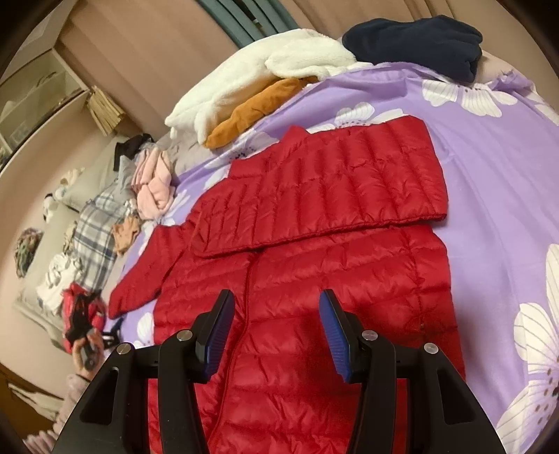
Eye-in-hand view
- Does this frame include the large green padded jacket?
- no
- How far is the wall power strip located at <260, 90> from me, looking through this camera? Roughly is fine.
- no wall power strip in this image
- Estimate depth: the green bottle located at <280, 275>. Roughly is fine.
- not in this picture
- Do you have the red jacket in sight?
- yes
